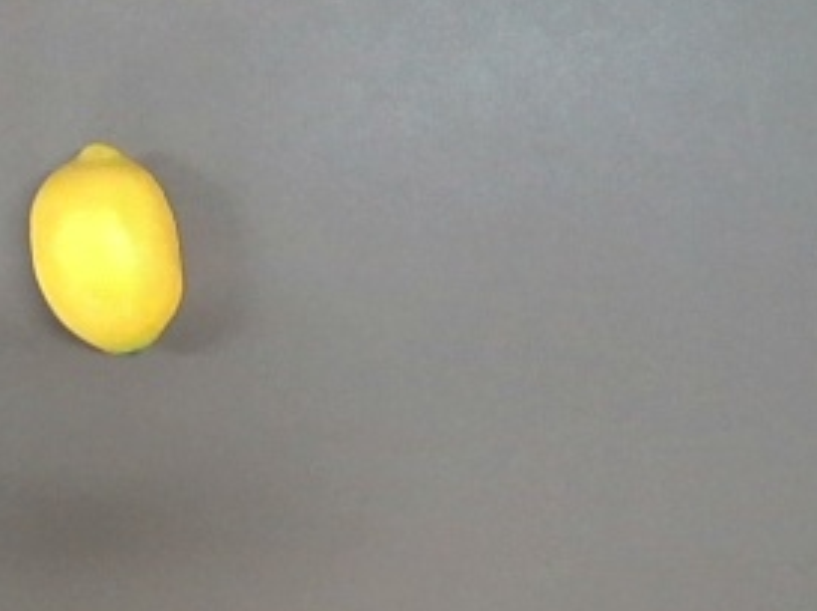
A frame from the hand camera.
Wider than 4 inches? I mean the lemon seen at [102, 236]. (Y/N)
N
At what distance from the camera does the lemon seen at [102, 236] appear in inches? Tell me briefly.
It's roughly 19.1 inches from the lens.
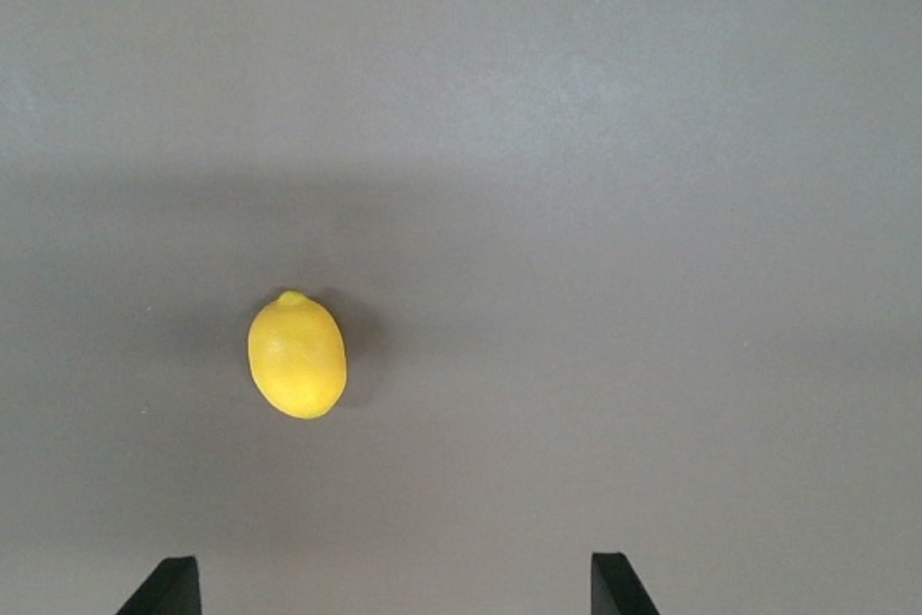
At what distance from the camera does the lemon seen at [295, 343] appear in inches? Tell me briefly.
It's roughly 17.3 inches from the lens.
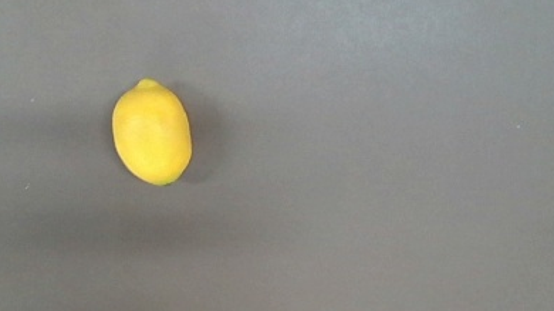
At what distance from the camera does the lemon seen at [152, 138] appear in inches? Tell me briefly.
It's roughly 17.7 inches from the lens.
